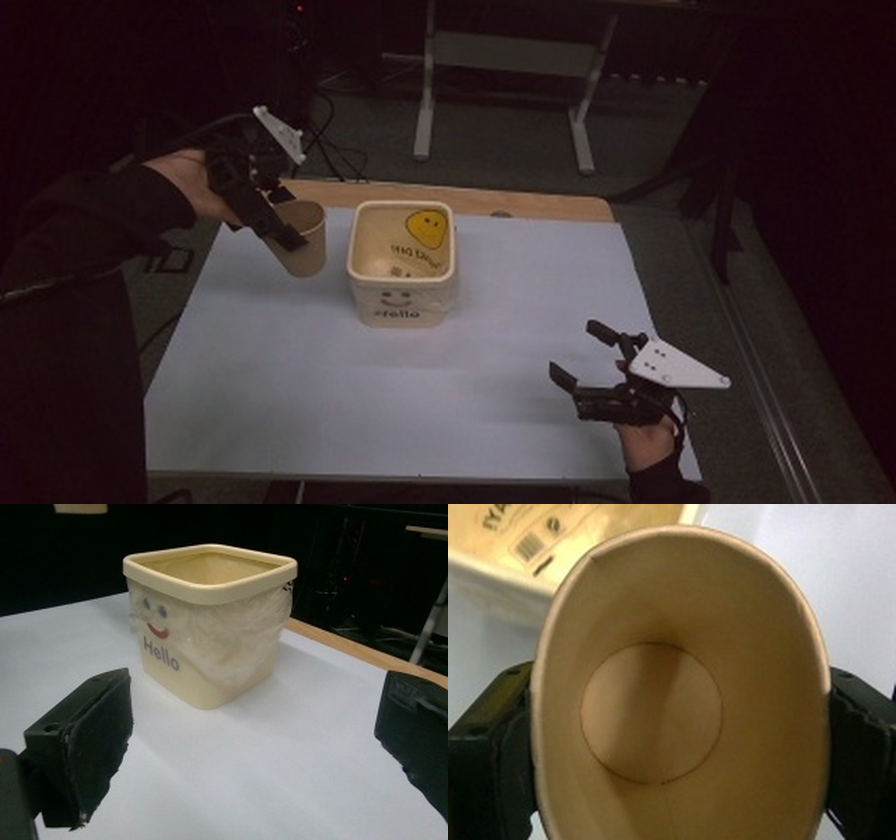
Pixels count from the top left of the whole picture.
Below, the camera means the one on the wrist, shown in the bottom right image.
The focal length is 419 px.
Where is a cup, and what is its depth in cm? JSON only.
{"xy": [679, 725], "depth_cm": 15.7}
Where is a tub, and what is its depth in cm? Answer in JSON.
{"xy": [514, 504], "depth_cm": 31.4}
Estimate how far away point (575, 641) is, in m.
0.10
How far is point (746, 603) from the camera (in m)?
0.10
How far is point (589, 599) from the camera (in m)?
0.09
